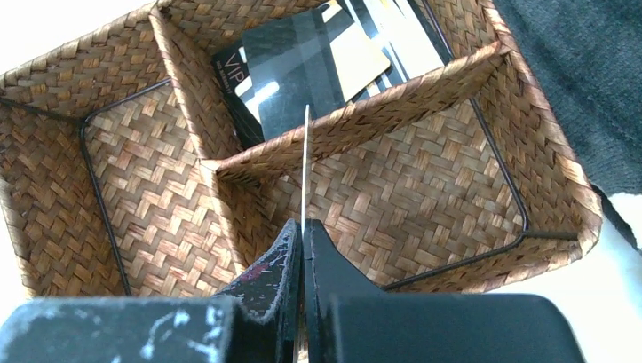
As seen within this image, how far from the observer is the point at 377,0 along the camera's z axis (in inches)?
9.21

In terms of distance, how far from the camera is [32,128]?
228mm

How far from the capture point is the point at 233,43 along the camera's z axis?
253mm

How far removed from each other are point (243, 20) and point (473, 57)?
5.53 inches

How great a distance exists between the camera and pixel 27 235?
7.84 inches

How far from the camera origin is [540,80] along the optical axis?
0.544 ft

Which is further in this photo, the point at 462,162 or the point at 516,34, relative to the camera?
the point at 462,162

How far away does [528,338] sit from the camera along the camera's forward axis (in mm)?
33

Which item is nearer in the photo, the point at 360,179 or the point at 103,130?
the point at 360,179

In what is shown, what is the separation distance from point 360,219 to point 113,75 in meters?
0.180

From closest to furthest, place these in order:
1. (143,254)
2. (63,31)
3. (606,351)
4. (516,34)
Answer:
(516,34), (606,351), (143,254), (63,31)

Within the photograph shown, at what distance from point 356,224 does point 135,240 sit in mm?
152

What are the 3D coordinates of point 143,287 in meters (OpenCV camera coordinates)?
(-0.121, 0.072, 0.260)

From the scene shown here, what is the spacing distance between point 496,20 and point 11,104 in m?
0.259

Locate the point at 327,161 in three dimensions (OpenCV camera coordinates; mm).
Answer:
(4, -13, 250)

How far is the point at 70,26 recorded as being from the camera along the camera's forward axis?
0.284 metres

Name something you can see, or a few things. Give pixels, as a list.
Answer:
- thin card (305, 165)

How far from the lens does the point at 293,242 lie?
11.6 centimetres
